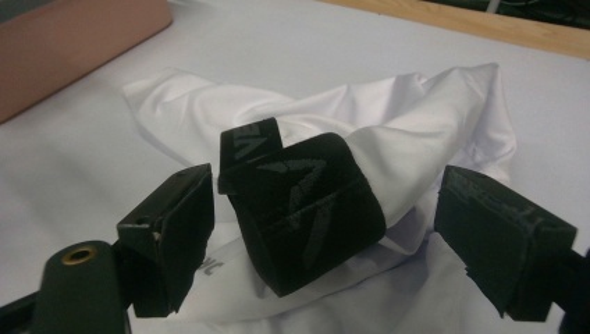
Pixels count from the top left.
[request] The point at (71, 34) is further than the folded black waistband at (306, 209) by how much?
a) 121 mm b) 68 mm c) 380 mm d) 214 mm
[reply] d
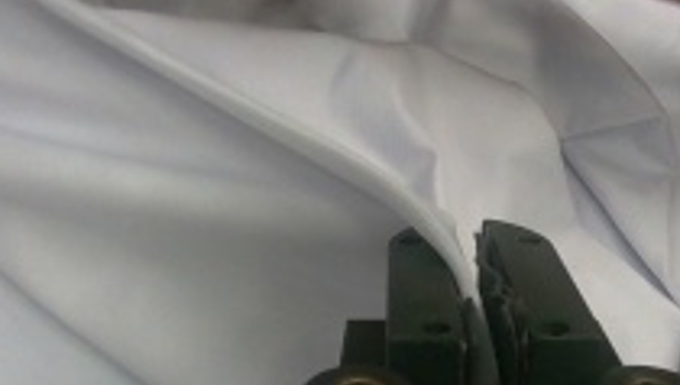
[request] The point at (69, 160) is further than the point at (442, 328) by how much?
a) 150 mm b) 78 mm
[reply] b
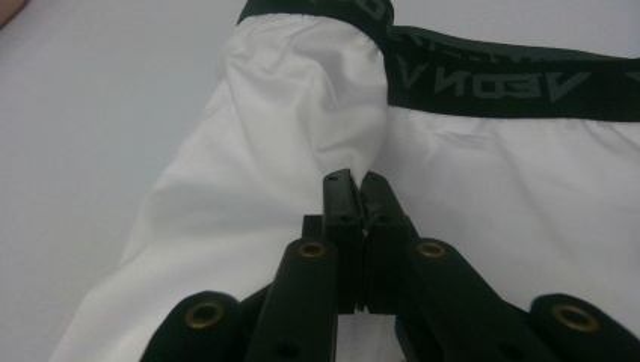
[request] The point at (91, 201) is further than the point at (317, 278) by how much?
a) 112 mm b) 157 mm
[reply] a
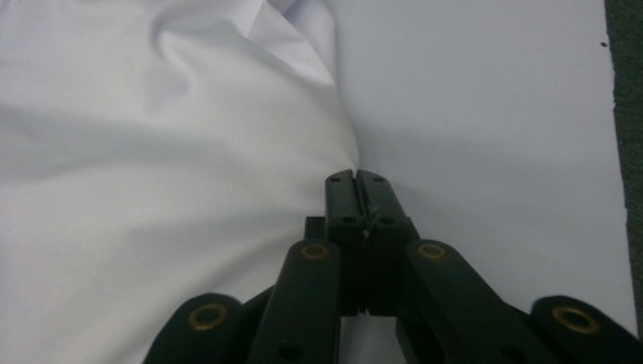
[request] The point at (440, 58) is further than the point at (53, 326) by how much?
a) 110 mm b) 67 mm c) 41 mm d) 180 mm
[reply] c
